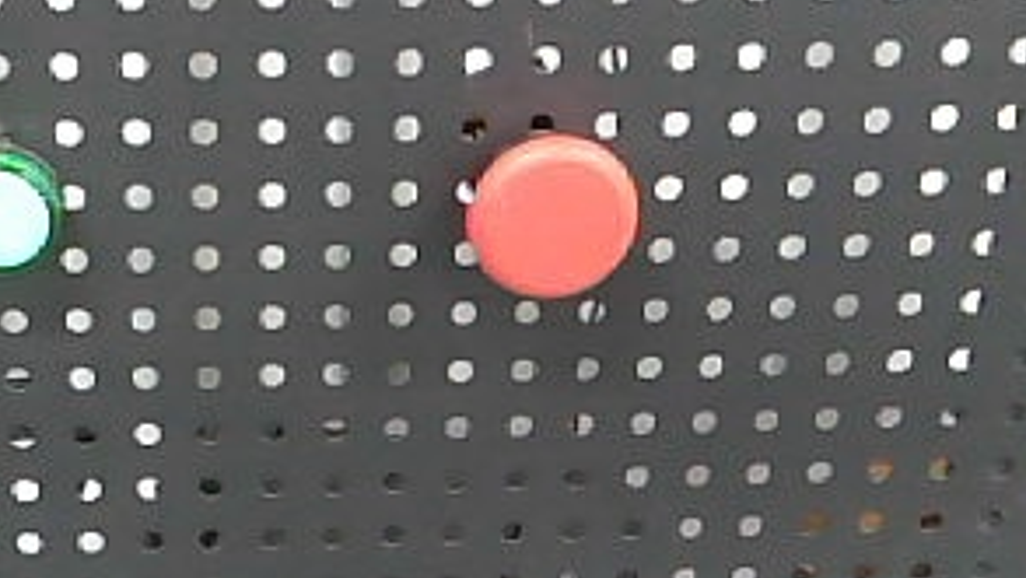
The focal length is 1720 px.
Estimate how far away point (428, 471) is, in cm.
44.3
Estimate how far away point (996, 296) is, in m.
0.432
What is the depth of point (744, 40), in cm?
39.7
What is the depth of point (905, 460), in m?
0.450
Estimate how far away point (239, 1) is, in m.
0.389
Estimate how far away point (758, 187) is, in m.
0.411
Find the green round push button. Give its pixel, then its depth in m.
(1, 208), 0.393 m
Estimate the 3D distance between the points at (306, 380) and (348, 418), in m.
0.015
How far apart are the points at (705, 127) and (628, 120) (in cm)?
1.8
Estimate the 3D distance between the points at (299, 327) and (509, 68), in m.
0.080
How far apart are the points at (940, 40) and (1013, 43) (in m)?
0.017
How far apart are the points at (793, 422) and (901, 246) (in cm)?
5.1
